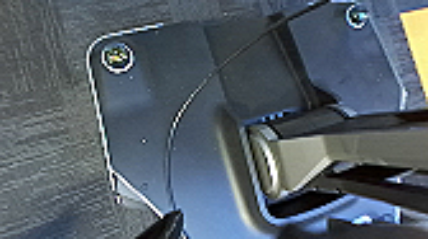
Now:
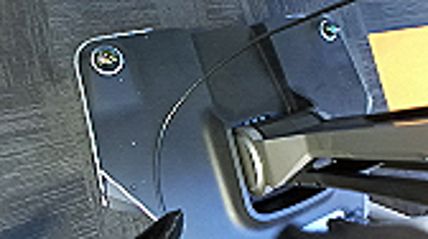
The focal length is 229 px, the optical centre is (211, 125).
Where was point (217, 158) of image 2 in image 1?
[230, 158]
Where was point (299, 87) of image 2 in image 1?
[321, 81]
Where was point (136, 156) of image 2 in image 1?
[146, 155]
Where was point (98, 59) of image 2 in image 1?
[108, 57]
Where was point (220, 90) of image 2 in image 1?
[234, 85]
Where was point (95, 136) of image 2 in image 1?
[105, 133]
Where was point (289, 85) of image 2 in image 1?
[309, 78]
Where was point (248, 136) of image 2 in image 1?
[262, 135]
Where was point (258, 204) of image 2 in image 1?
[273, 208]
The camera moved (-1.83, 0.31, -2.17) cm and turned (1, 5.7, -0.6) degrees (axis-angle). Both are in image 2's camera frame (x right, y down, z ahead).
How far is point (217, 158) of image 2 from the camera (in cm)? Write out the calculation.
In image 1: (230, 158)
Lens distortion: small
Corrected for the turn = (230, 158) rotated by (-1, -5.7, 0.6) degrees = (207, 162)
Disparity in x = 207 - 217 = -10 px
Pixels from centre = 207 - 211 = -4 px
Depth = (focal length * move right - pixels from centre * move ahead) / disparity = (229 * (-1.83) - (-4) * (-2.17)) / (-10) = (-419.07 - 8.68) / (-10) = -427.75 / (-10) = 42.8 cm
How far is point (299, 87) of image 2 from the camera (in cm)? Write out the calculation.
In image 1: (321, 81)
Lens distortion: small
Corrected for the turn = (321, 81) rotated by (-1, -5.7, 0.6) degrees = (294, 88)
Disparity in x = 294 - 299 = -5 px, too small to triangulate
Estimated depth ~ 52.8 cm
